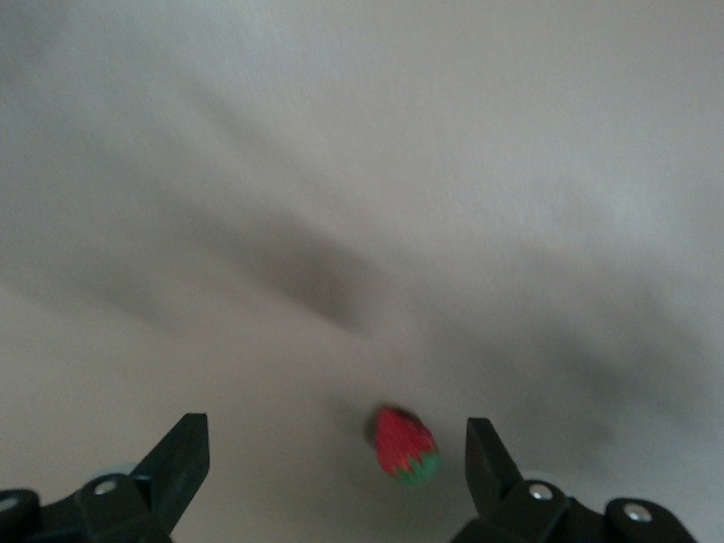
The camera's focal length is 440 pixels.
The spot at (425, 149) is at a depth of 20.2cm.
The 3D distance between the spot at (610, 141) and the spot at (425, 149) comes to 8.8cm.
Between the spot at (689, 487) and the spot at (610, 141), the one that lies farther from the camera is the spot at (689, 487).
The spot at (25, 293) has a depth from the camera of 21.3cm.
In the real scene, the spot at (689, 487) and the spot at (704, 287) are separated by 13.1cm, point to point.
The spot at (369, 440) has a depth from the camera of 24.6cm.
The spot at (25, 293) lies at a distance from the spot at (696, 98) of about 33.3cm.
